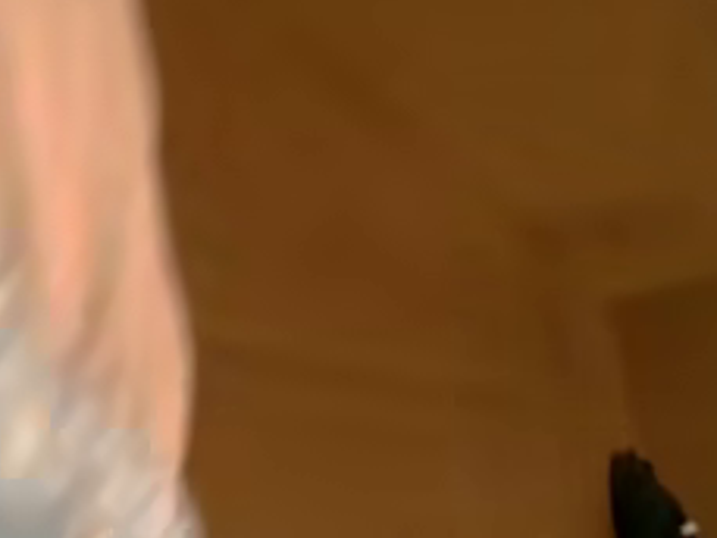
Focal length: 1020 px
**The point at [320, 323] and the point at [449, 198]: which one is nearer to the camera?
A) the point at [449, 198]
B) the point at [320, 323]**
B)

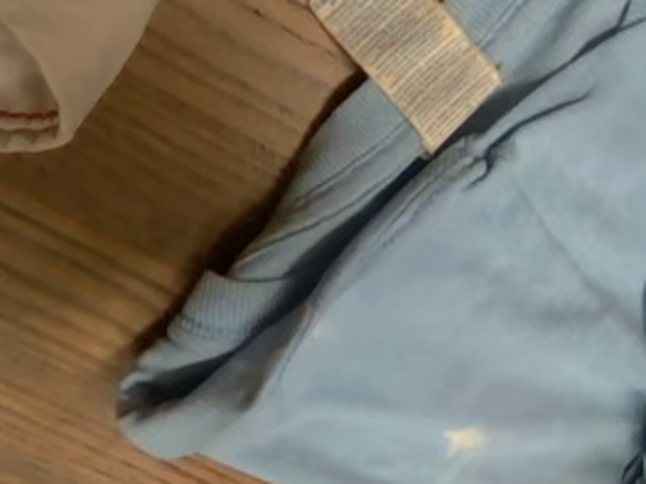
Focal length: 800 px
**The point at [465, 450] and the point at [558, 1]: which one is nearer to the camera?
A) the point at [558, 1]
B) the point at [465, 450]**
A)

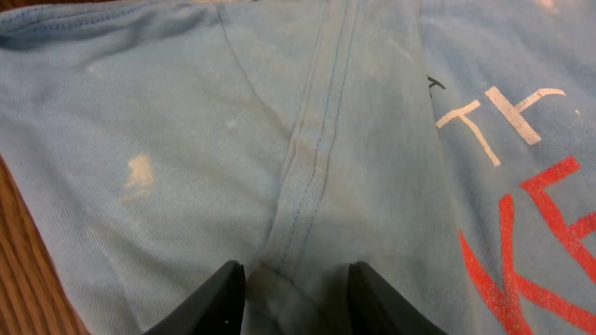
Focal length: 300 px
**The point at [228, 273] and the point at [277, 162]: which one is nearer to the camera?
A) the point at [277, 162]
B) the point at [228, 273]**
B)

